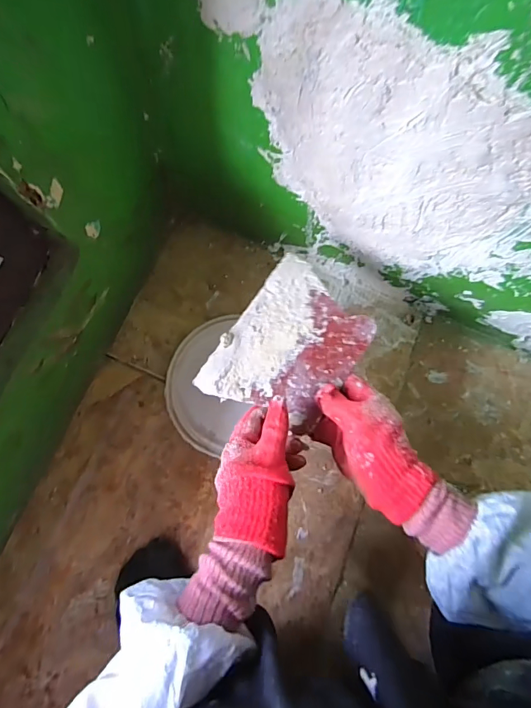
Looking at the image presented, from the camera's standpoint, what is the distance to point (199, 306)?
56.7 cm

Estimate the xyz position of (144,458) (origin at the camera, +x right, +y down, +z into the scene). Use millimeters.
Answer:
(-150, 125, 533)

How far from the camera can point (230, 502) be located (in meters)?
0.37

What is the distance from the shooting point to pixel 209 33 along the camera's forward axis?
297 mm

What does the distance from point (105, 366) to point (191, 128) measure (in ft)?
1.02

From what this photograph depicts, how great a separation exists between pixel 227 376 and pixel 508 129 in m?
0.31

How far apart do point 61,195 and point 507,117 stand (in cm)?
33.4

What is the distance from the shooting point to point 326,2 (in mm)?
243

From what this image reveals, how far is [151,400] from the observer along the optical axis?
1.783 ft

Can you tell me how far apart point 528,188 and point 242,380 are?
0.30 m

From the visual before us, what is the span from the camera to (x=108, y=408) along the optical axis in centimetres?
54.3

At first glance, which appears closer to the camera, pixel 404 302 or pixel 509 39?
pixel 509 39

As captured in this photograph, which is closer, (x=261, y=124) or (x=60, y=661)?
(x=261, y=124)

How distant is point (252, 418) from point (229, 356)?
6.7cm

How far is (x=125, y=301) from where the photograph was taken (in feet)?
1.81

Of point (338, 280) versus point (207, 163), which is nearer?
point (207, 163)

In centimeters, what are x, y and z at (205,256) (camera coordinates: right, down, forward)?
(-8.5, -13.9, 57.9)

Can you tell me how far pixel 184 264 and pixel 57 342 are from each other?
20.7 cm

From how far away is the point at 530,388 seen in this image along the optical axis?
571 mm

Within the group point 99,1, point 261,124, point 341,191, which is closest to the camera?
point 99,1

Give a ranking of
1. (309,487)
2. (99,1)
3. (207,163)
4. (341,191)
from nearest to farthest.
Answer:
(99,1), (341,191), (207,163), (309,487)

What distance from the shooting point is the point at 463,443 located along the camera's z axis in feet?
1.82

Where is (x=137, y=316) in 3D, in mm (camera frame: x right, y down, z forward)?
(-173, -54, 560)
